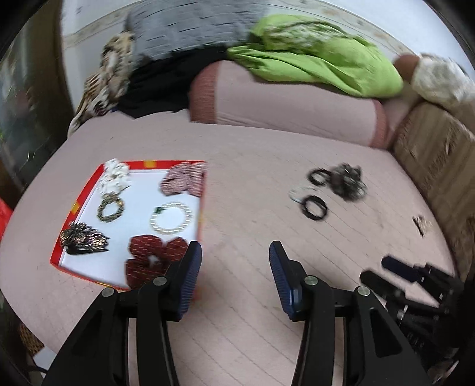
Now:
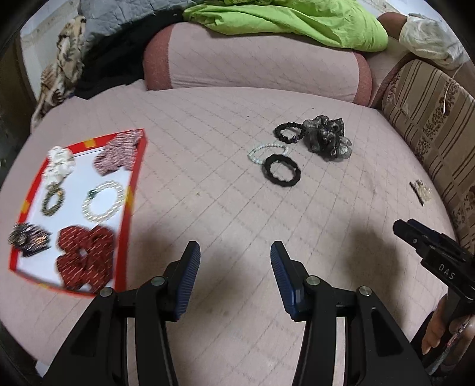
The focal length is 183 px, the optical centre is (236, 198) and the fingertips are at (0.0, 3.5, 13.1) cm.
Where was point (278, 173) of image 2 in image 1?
[311, 210]
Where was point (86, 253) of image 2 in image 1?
[157, 260]
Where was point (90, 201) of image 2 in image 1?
[157, 216]
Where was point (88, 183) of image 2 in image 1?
[151, 199]
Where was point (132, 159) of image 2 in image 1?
[199, 186]
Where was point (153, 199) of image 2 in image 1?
[217, 222]
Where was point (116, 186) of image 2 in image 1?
[184, 207]
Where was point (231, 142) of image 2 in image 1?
[275, 182]
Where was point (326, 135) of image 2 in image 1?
[348, 181]
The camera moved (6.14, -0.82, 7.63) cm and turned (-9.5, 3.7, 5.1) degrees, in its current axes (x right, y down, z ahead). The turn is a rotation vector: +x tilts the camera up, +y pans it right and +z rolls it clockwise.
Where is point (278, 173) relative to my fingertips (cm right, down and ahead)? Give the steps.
Same point in image 1: (311, 210)
Lens distortion: too large to triangulate
Depth ≈ 26.7 cm
Right of the camera ≈ 6.3 cm
Down from the camera ≈ -3.7 cm
Offset = (right, down, depth) − fingertips = (6.3, -3.7, 26.7) − (0.0, 3.5, 13.1) = (6.3, -7.2, 13.6) cm
Between the fingers? no
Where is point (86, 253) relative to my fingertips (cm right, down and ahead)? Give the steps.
Same point in image 1: (157, 260)
Lens distortion: too large to triangulate
Depth ≈ 14.3 cm
Right of the camera ≈ -16.4 cm
Down from the camera ≈ 6.0 cm
Offset = (right, down, depth) − fingertips = (-16.4, 6.0, 14.3) − (0.0, 3.5, 13.1) = (-16.4, 2.5, 1.2) cm
Between the fingers? no
